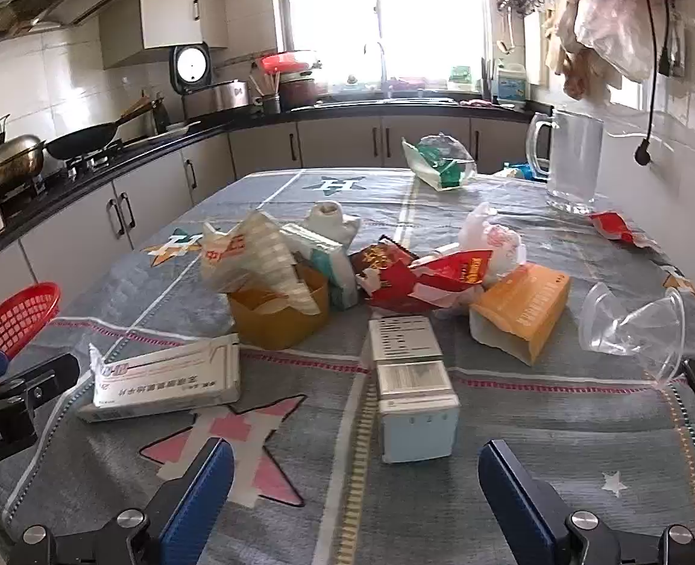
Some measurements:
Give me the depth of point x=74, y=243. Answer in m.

0.874 meters

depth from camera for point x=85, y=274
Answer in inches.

36.3 inches

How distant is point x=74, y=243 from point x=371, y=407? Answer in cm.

108.2 centimeters

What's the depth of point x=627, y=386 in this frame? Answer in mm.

187 millimeters

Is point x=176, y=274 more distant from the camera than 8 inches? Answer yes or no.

Yes

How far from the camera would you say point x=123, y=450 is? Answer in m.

0.172 meters

